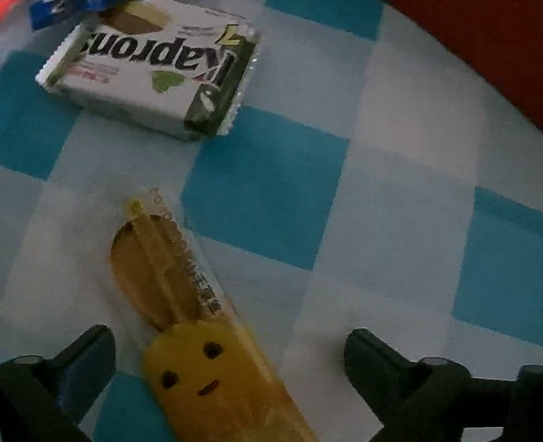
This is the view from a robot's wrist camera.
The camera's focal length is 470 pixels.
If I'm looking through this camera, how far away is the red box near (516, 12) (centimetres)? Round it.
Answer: 16cm.
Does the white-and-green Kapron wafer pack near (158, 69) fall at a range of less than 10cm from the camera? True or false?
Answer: False.
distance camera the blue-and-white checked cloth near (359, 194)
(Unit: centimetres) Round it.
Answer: 18cm.
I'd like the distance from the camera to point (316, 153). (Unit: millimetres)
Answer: 184mm.
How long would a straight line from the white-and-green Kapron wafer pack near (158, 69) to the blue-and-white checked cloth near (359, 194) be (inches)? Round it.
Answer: 4in.
